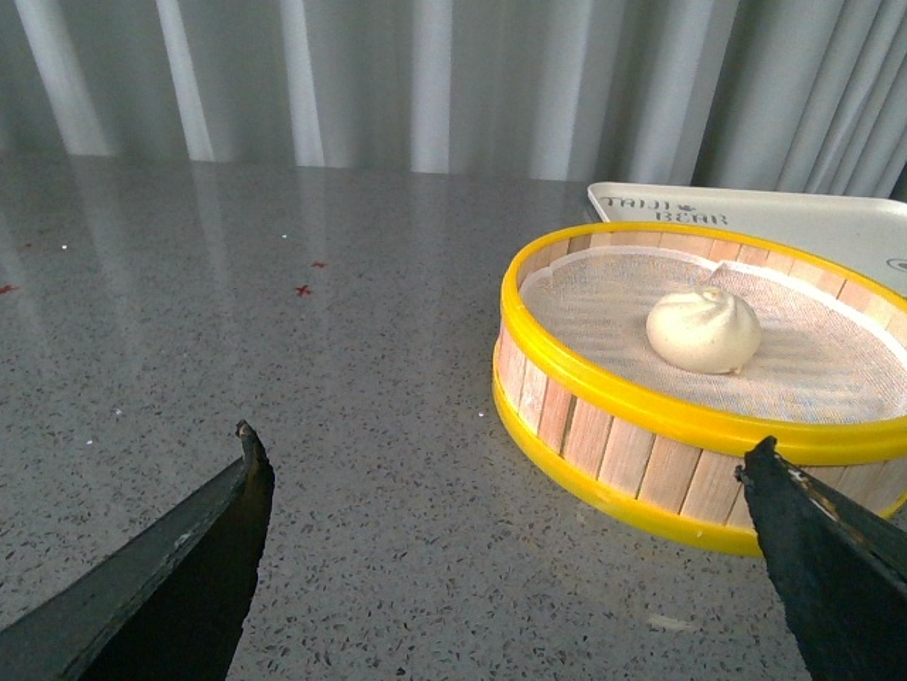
Prompt: If the gripper moved a little to the left in this view, would it get closer to the cream-white pleated bun?
Response: No

Prompt: To extend this photo's scene beyond the gripper, continuing away from the cream-white pleated bun, should I add canvas on the right or left edge?
Response: Left

